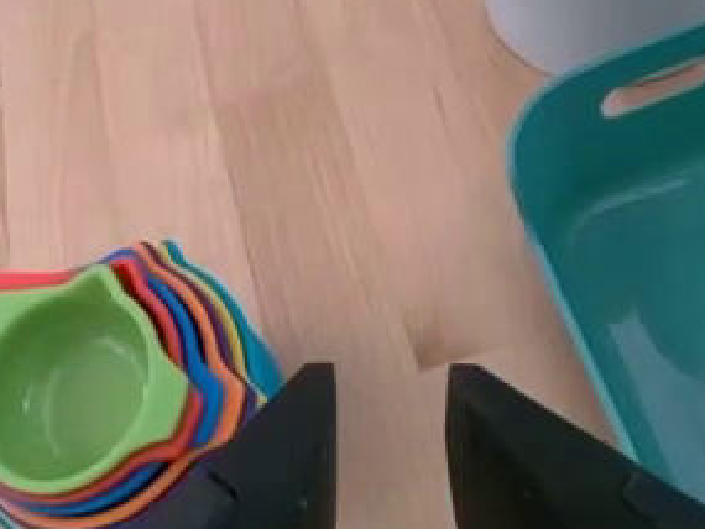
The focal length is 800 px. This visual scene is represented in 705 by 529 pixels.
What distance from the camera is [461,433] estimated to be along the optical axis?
0.326 ft

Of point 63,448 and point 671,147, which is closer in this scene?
point 63,448

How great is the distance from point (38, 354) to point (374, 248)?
11.5 centimetres

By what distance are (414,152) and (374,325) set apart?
2.58 inches

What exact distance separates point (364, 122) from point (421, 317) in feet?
0.262

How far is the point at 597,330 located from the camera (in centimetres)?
24.3

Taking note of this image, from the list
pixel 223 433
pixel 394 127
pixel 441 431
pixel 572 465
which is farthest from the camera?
pixel 394 127

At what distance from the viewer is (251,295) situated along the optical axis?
0.277 metres

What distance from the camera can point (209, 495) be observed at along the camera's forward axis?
6.7 cm

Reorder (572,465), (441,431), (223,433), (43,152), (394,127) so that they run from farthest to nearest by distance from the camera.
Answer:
1. (43,152)
2. (394,127)
3. (441,431)
4. (223,433)
5. (572,465)

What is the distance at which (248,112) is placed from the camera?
12.19 inches

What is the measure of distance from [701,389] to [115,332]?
0.531 feet

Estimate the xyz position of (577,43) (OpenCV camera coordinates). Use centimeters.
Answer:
(7.3, -7.2, 26.3)

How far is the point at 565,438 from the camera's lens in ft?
0.269

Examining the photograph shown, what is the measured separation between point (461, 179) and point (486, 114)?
0.027 m

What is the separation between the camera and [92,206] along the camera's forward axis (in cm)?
30.9

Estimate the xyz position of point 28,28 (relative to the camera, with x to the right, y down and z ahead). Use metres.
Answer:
(-0.148, -0.108, 0.360)

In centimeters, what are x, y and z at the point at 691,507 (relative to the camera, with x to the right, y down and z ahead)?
(2.8, 2.0, 6.8)

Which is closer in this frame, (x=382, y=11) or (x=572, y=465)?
(x=572, y=465)

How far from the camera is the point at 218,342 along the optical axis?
0.201m

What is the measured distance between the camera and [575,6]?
24.8 centimetres

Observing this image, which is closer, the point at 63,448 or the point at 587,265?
the point at 63,448

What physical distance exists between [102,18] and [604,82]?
0.752 feet
